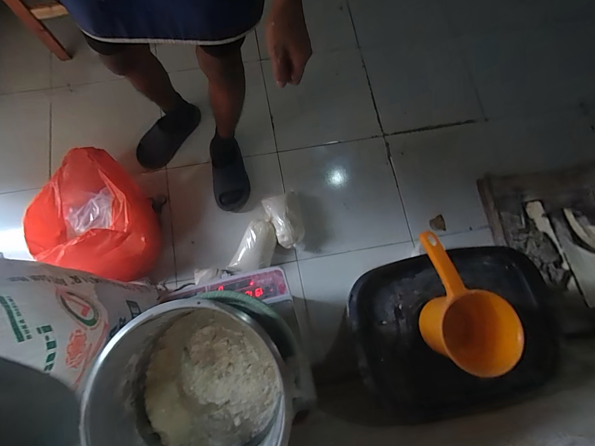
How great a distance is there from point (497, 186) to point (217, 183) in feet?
3.038

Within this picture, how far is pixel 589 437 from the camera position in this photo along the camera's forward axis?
501 millimetres

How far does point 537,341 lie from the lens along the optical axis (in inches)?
26.16

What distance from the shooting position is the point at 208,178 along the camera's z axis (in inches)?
43.43

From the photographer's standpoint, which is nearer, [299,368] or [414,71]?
[299,368]

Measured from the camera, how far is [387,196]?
113.5 cm

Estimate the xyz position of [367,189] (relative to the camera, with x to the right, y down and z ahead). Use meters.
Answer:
(0.253, -0.123, 1.159)

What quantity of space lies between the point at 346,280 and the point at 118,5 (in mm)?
911

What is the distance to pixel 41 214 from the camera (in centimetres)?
87.8

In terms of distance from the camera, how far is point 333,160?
1.207 m

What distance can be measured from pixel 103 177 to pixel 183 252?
32.9 cm

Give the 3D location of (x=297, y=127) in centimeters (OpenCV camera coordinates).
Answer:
(0.1, -38.5, 126.5)

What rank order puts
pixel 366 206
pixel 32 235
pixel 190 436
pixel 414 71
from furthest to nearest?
pixel 414 71
pixel 366 206
pixel 32 235
pixel 190 436

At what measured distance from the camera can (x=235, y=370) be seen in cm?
53.3

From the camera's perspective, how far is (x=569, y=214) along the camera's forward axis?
3.044 ft

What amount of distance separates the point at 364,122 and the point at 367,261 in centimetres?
52.2

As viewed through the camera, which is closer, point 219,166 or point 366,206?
point 219,166

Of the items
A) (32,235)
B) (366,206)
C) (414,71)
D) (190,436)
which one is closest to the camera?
(190,436)

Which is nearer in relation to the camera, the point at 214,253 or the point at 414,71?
the point at 214,253

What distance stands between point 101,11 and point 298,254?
770mm

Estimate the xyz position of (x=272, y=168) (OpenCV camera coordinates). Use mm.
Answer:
(-89, -195, 1120)

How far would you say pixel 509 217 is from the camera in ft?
3.437

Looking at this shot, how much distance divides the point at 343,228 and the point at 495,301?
23.06 inches
